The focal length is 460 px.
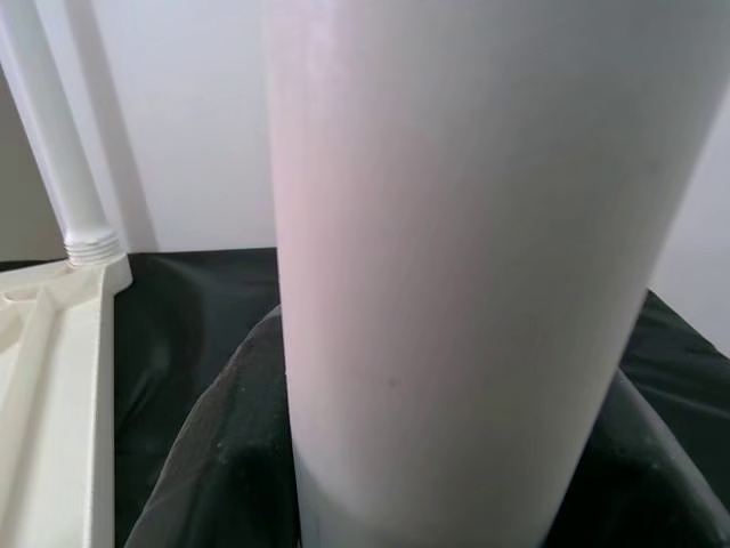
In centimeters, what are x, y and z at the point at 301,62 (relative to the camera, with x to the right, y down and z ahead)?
(-0.7, -2.2, 5.0)

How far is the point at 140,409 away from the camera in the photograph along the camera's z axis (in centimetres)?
36.2

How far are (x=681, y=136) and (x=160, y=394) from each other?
0.406m

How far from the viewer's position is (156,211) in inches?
22.42

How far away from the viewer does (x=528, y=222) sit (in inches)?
1.95

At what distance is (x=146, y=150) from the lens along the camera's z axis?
536 millimetres

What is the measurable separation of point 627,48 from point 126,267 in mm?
588

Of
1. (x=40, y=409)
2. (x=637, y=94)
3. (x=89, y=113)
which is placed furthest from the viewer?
(x=89, y=113)

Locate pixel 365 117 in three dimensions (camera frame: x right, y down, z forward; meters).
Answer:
(0.000, -0.016, 0.049)

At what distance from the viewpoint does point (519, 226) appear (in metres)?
0.050

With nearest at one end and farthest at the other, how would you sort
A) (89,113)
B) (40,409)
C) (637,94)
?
(637,94) < (40,409) < (89,113)

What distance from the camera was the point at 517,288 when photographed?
0.053 m

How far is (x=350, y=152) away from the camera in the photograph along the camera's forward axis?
0.166 ft

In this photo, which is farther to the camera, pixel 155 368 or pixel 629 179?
pixel 155 368

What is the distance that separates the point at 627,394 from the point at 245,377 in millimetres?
56

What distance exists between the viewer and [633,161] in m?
0.048

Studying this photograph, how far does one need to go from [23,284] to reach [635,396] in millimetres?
581

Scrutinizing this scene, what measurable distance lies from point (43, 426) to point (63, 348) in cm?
11.0

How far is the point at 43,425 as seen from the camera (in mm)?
341

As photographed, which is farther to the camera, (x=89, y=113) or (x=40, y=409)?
(x=89, y=113)

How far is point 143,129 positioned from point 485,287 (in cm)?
56.4

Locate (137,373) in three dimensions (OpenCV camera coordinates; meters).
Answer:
(-0.198, 0.093, 0.401)

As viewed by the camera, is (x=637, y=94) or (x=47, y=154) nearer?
(x=637, y=94)
